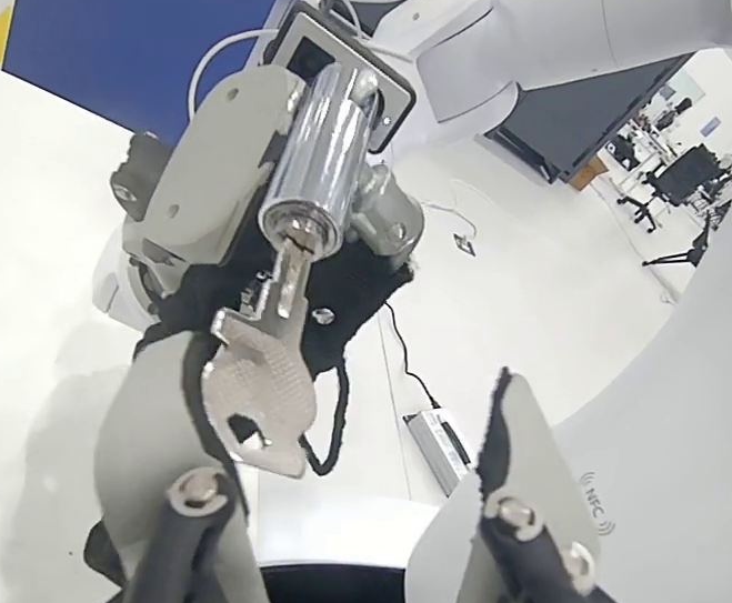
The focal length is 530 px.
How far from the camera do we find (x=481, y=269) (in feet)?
8.936

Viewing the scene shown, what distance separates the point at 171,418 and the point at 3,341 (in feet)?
1.186

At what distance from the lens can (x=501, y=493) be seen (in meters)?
0.089

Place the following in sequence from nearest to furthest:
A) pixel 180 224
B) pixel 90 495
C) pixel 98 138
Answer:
pixel 180 224 < pixel 90 495 < pixel 98 138

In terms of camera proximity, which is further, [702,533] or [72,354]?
[72,354]

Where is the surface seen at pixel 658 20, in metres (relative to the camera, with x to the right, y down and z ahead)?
(0.200, -0.192, 0.385)

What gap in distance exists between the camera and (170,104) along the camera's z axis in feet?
3.595

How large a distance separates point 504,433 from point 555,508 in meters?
0.019

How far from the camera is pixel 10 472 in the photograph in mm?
312

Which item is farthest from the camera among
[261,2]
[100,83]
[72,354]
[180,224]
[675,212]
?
[675,212]

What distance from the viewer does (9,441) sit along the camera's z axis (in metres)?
0.325

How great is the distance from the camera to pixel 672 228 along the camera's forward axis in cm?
533.3

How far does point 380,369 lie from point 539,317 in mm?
1370

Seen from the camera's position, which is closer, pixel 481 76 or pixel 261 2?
pixel 481 76

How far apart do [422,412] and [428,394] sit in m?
0.187

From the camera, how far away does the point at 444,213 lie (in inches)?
115.71

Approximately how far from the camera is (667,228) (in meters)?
5.340

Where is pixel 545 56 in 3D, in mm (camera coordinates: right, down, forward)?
(138, -187, 433)

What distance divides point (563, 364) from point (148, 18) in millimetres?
2160

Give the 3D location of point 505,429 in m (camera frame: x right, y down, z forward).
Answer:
(0.028, 0.025, 0.104)

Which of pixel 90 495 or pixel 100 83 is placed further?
pixel 100 83

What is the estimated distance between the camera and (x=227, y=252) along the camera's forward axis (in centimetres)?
14.2

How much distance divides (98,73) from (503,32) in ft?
2.978
